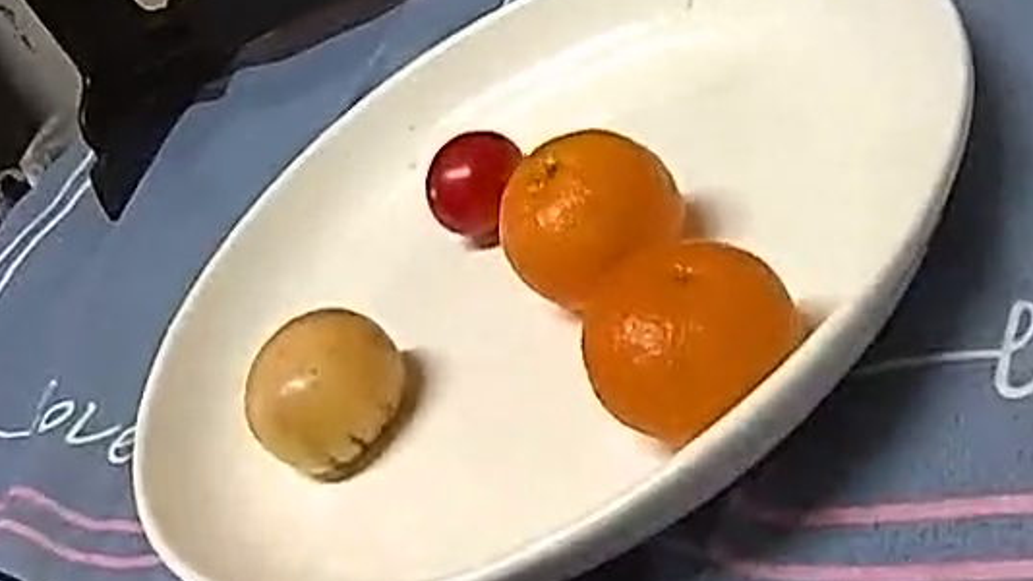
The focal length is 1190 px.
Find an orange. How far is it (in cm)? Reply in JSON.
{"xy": [689, 328], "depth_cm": 23.5}
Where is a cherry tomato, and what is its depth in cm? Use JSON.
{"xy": [463, 179], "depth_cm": 34.6}
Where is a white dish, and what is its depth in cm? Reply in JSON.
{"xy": [796, 74], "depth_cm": 34.0}
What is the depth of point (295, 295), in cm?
38.3
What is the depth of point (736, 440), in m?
0.212
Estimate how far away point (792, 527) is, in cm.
23.6
